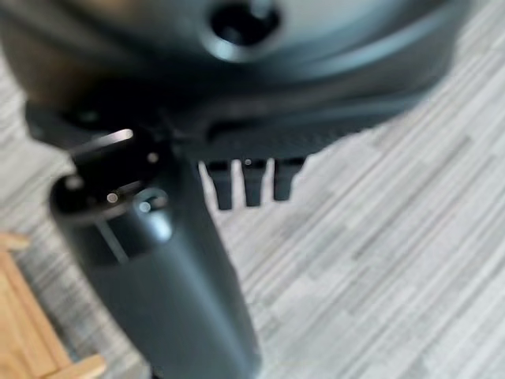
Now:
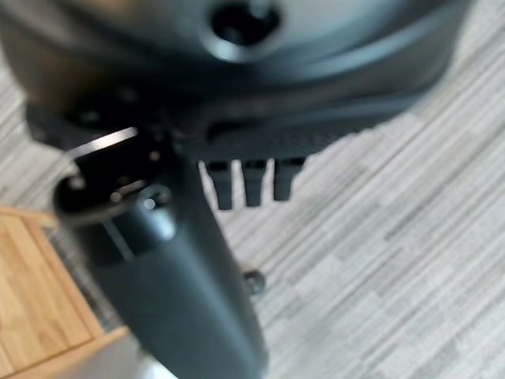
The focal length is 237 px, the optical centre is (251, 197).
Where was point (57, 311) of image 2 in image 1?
[21, 339]
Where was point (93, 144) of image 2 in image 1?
moved
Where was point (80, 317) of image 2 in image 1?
[45, 345]
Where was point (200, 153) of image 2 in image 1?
on the gripper
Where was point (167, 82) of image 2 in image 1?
on the gripper
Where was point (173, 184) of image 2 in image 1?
on the gripper
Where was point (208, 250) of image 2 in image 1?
on the gripper
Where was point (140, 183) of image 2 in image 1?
on the gripper
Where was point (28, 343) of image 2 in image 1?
out of view
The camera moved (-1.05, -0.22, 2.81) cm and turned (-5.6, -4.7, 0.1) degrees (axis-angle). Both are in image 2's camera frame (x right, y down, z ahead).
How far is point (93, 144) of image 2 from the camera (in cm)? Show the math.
Same point in image 1: it moved, so can't triangulate
Depth ≈ 6.0 cm
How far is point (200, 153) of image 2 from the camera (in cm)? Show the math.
Same point in image 1: it moves with the camera, so can't triangulate
Depth ≈ 6.8 cm
